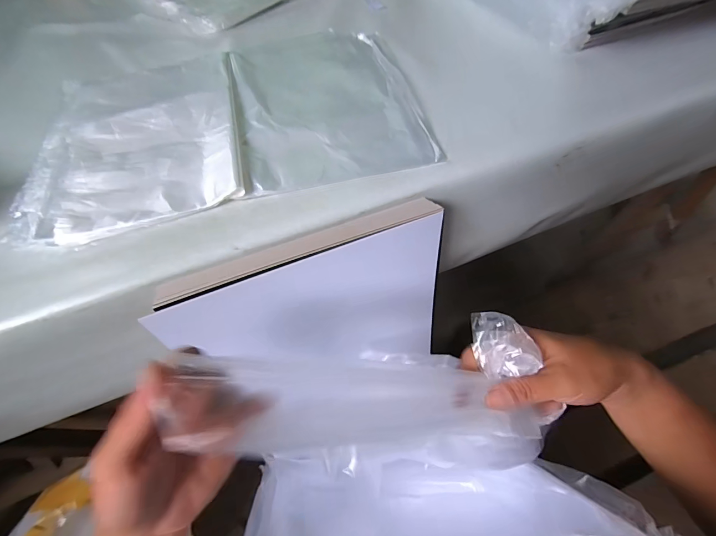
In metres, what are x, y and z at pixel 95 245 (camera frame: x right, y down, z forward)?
(-0.237, -0.021, 0.303)

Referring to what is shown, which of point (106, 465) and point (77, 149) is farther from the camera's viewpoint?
point (77, 149)

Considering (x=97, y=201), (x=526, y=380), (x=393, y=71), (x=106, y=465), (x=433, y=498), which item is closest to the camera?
(x=106, y=465)

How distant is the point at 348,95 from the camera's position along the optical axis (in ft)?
1.355

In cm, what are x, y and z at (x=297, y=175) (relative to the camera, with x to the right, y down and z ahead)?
(-6.0, -9.2, 33.4)

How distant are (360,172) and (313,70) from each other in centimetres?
22.2

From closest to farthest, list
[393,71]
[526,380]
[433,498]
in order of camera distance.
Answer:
[526,380]
[433,498]
[393,71]

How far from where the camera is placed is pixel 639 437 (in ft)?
0.859

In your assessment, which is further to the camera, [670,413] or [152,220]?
[152,220]

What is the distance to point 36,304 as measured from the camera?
0.929 ft

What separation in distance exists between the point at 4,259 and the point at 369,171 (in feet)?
1.107

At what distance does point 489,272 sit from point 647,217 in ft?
2.079

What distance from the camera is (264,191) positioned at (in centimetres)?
32.4

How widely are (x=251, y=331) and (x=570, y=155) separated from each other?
1.245ft

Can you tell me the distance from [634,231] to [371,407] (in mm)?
1299

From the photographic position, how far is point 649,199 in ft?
3.763

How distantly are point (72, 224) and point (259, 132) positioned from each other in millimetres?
199

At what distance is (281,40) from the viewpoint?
0.528m

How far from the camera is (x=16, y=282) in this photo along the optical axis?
11.44 inches

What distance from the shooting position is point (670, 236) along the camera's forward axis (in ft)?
3.720

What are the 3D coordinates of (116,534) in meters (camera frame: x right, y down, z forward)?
(-0.133, 0.147, 0.186)

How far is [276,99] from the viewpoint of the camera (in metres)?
0.415
